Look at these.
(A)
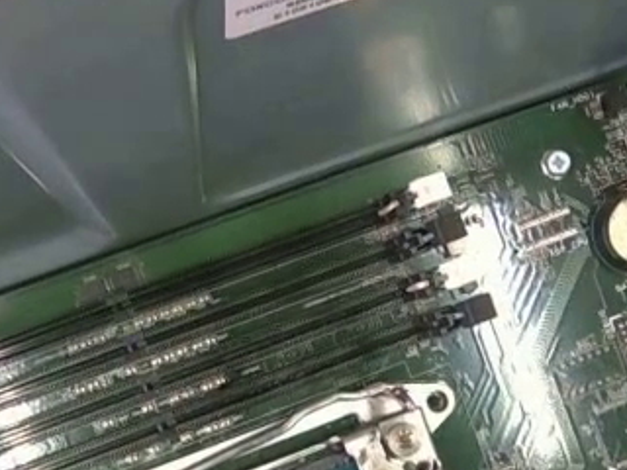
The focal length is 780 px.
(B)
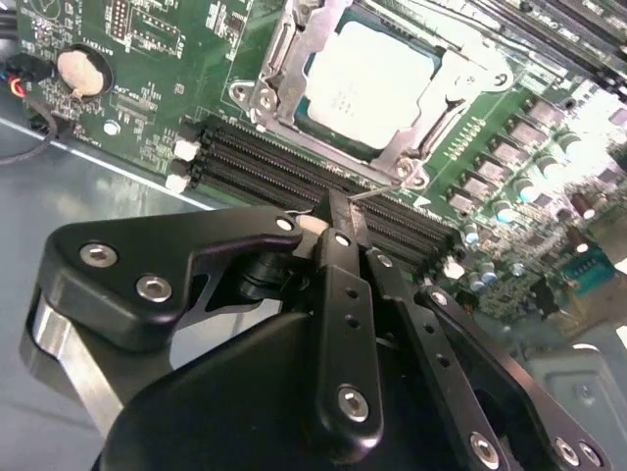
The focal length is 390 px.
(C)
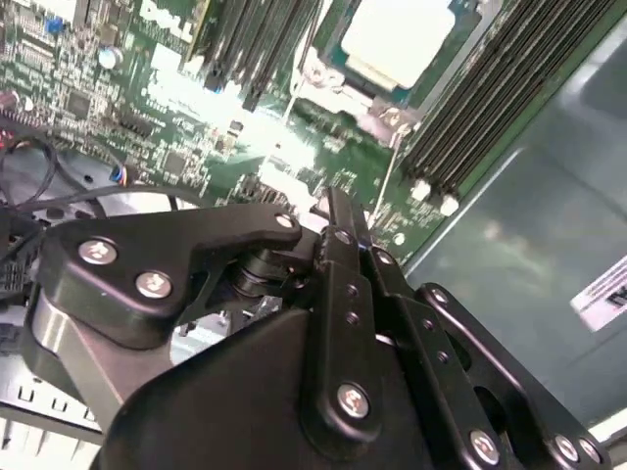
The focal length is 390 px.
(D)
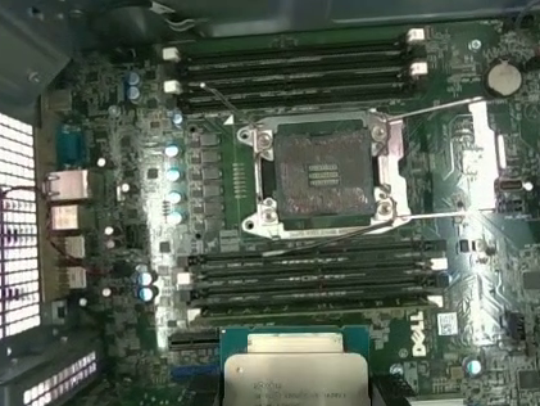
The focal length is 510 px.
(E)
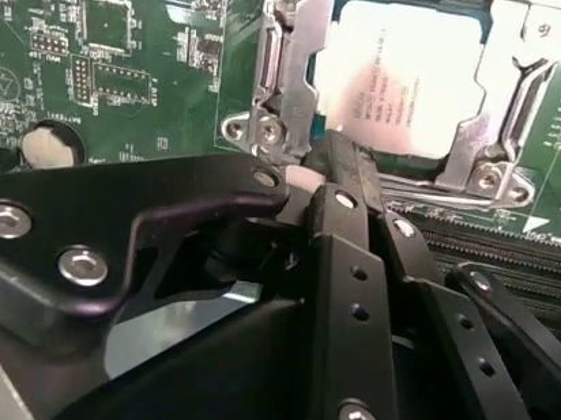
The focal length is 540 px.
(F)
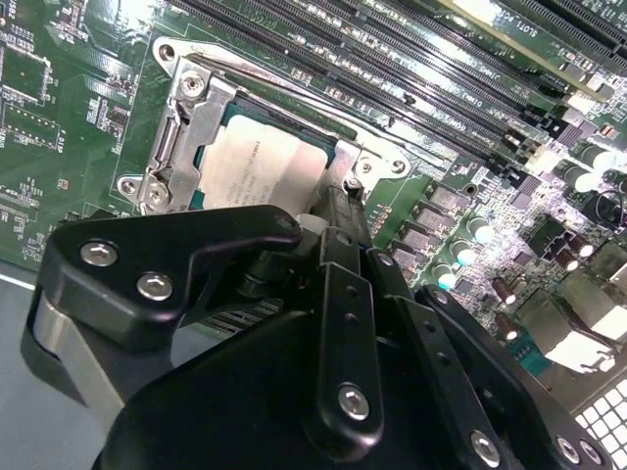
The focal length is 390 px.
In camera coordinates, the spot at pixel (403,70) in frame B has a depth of 15 centimeters.
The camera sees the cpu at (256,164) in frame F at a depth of 15 centimeters.
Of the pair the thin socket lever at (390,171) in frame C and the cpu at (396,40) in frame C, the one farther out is the thin socket lever.
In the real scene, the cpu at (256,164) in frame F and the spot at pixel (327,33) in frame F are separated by 5 centimeters, point to point.
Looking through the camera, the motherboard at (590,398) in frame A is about 20 centimeters away.
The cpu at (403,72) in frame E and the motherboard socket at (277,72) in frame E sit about 4 centimeters from each other.
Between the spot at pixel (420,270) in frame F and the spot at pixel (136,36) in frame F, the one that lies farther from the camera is the spot at pixel (420,270) in frame F.
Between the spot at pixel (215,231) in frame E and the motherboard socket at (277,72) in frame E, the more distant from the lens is the motherboard socket at (277,72) in frame E.
